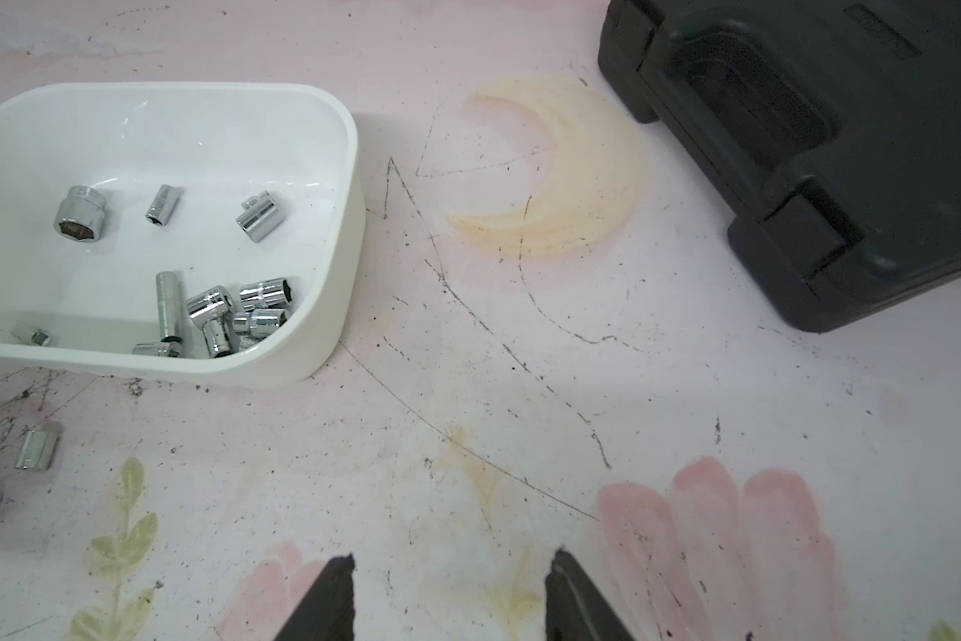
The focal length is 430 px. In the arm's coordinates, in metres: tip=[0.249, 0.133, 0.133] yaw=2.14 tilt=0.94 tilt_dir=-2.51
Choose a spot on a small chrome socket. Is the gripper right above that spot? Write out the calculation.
Small chrome socket: pixel (81, 210)
Spot straight below the gripper: (464, 576)
Error right in the image ≈ -0.255 m
Error up in the image ≈ 0.199 m
Image right, in the arm's axes = (cos(yaw), sin(yaw)) = (cos(2.14), sin(2.14)) = (-0.539, 0.842)
Image up, in the arm's axes = (-sin(yaw), cos(yaw)) = (-0.842, -0.539)
Move = error right × image right + error up × image up = -0.255 × (-0.539, 0.842) + 0.199 × (-0.842, -0.539) = (-0.030, -0.322) m
Target = tip + move = (0.249, 0.133) + (-0.030, -0.322) = (0.219, -0.189) m
Distance to move = √((-0.030)² + (-0.322)²) = 0.323 m
Lined up (within 0.02 m)? 0.323 ≥ 0.02, so no
